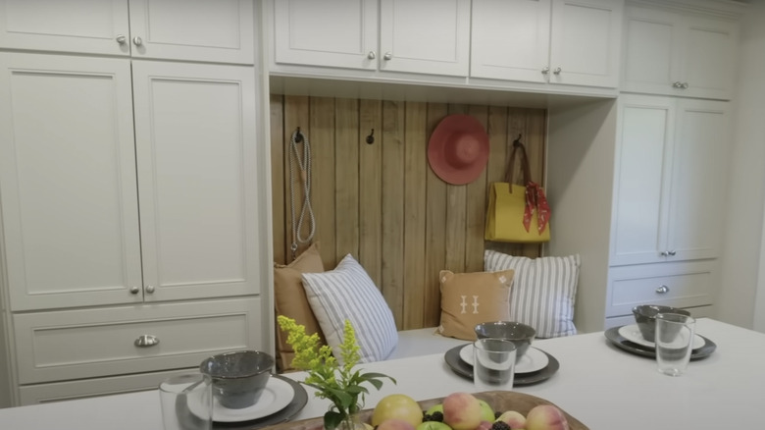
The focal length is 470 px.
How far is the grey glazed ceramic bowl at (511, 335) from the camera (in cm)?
133.8
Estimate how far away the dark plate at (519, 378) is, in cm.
115.2
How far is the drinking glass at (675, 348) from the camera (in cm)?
114.6
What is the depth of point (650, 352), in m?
1.302
